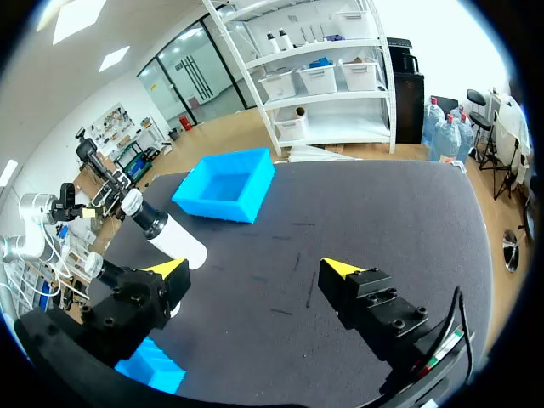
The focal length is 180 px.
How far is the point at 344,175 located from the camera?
1.185 feet

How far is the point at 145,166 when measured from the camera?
3.42m

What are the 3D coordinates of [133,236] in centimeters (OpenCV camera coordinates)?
(-46.4, 13.8, 52.2)

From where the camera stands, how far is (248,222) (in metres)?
0.37

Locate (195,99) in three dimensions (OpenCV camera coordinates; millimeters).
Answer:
(-1548, -2324, 3563)

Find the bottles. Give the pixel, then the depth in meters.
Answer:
(170, 237), 0.276 meters

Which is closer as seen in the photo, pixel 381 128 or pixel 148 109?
pixel 381 128

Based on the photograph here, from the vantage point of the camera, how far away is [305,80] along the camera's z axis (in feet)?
3.65

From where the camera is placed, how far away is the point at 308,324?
206 millimetres

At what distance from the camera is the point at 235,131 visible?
2.83 metres

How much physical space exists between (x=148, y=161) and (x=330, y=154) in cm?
399.1

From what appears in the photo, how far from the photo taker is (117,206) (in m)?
2.73

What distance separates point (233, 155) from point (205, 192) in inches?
5.46

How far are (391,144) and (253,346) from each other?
5.336 ft

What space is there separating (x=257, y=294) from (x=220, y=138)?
2901 mm

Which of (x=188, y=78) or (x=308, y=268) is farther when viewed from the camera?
(x=188, y=78)

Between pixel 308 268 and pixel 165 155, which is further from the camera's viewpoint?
pixel 165 155

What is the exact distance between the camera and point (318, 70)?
98.8 centimetres
